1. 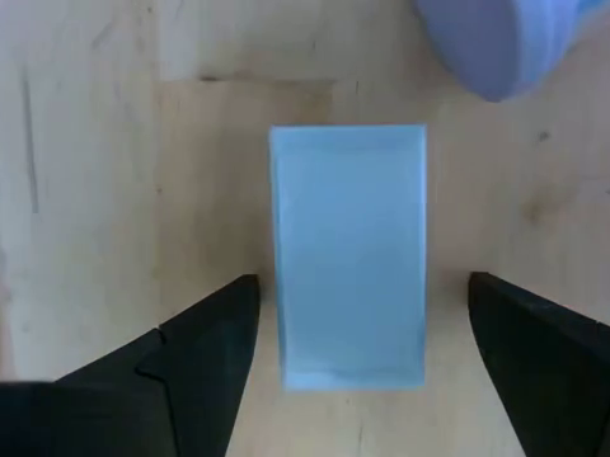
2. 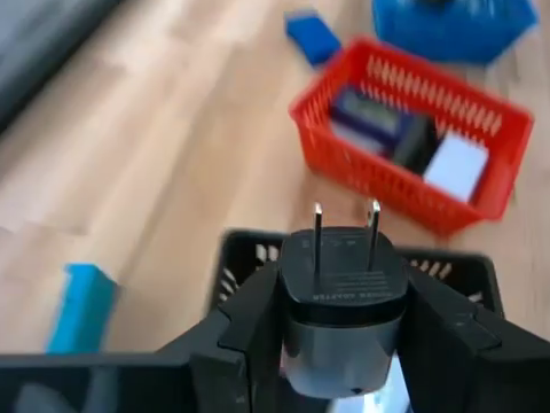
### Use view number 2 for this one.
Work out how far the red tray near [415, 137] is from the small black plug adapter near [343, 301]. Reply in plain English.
Straight-line distance, the red tray near [415, 137] to the small black plug adapter near [343, 301]: 235 mm.

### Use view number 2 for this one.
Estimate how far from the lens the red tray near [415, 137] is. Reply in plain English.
Measured from the camera, the red tray near [415, 137] is 277 mm away.

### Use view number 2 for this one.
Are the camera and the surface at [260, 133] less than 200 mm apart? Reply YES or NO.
NO

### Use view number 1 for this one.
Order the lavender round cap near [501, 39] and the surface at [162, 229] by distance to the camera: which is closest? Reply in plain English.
Of the lavender round cap near [501, 39] and the surface at [162, 229], the lower depth value goes to the lavender round cap near [501, 39].

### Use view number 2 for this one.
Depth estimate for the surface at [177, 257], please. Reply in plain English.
From where the picture was taken, the surface at [177, 257] is about 259 mm away.

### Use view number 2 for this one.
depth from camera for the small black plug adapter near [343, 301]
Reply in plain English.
The depth at the small black plug adapter near [343, 301] is 75 mm.

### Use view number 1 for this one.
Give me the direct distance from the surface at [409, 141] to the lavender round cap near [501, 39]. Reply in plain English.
The Euclidean distance from the surface at [409, 141] to the lavender round cap near [501, 39] measures 26 mm.

